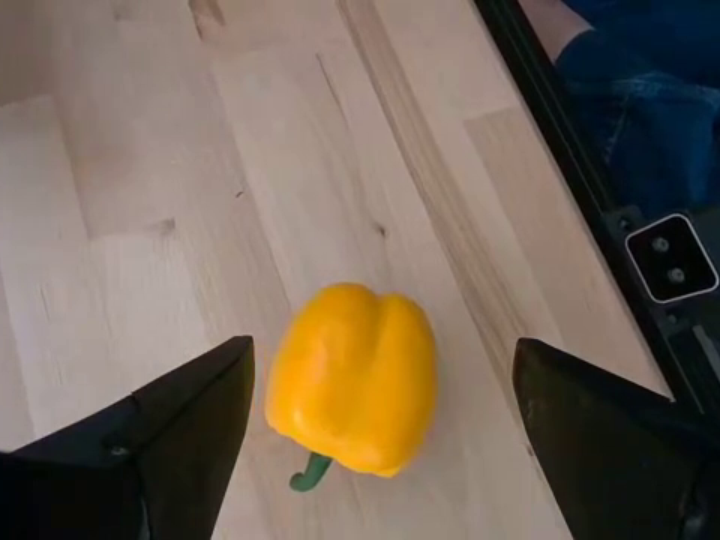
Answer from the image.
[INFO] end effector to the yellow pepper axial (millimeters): 66
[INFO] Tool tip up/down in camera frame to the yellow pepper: down
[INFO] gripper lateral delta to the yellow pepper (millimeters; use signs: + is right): -8
